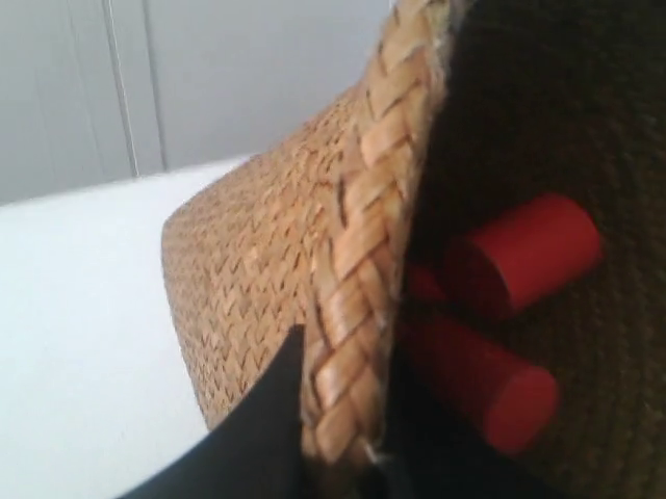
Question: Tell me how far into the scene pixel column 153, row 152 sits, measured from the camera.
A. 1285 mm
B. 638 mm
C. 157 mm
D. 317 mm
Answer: B

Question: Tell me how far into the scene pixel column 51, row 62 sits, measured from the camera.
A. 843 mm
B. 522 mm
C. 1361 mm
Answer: B

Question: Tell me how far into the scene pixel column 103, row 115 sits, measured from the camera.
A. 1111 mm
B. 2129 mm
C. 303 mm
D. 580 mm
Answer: D

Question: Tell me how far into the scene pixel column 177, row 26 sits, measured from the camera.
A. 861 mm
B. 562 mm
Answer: B

